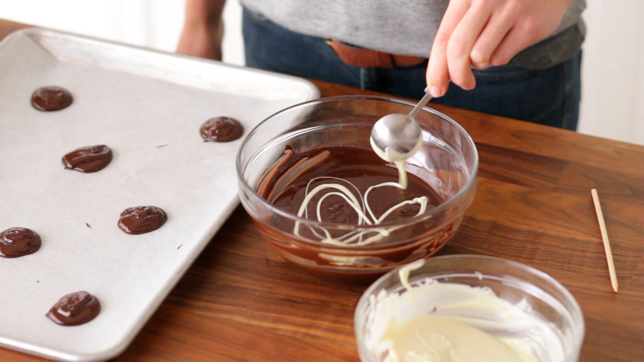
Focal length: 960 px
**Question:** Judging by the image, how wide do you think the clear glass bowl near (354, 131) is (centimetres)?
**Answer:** 21.2 cm.

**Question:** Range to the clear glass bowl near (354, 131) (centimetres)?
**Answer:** 92.0 cm.

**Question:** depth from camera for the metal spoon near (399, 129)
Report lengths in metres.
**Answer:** 0.848 m.

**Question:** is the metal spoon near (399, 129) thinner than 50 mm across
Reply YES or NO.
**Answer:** YES.

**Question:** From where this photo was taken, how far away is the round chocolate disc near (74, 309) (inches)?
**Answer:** 30.7 in.

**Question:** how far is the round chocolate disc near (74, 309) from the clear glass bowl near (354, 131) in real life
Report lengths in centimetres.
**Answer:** 31.0 cm.

